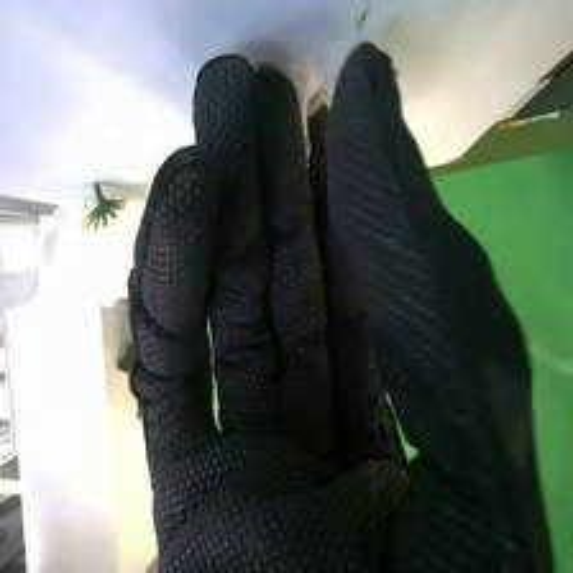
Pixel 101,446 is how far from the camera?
Depth: 9.0 ft.
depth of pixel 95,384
Its depth is about 9.0 ft.
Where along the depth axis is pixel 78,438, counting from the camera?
I'd estimate 8.9 ft.
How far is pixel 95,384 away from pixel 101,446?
Close to 1.1 ft.
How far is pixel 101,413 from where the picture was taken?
That's 9.1 ft.
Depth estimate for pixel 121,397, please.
Estimated at 9.5 ft.
